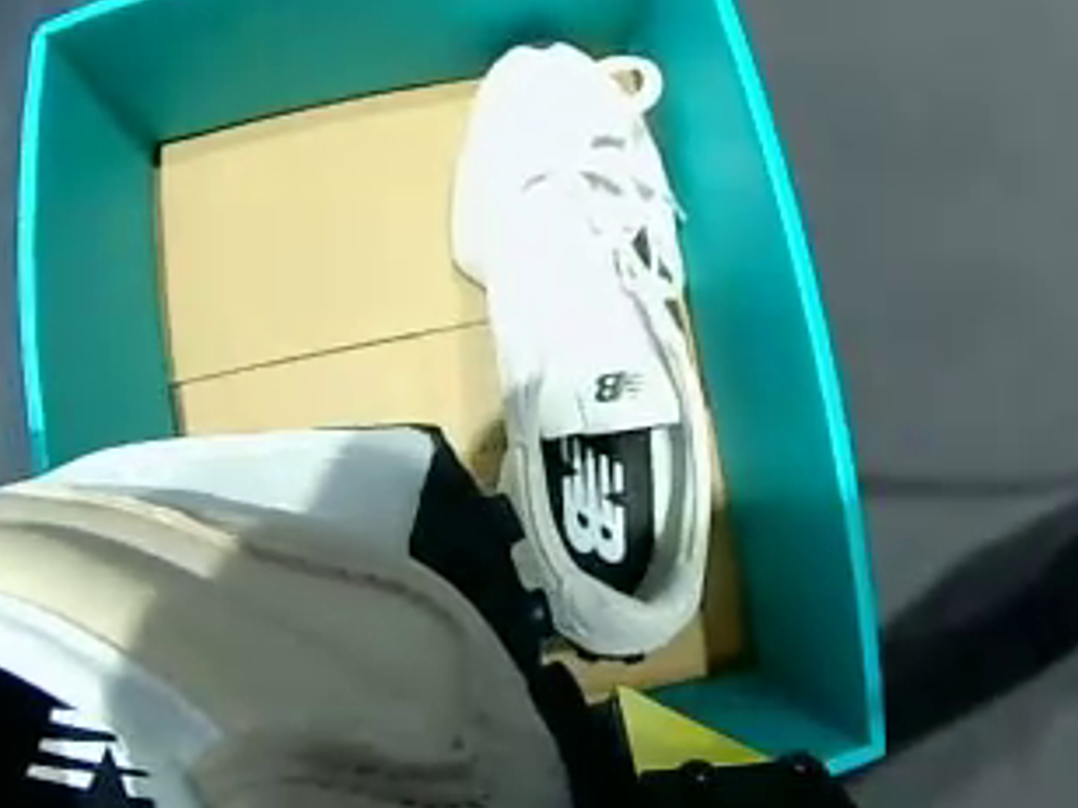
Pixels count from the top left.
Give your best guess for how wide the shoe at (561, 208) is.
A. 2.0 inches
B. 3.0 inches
B

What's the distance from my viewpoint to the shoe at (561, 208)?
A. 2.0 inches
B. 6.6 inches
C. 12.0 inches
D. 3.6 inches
C

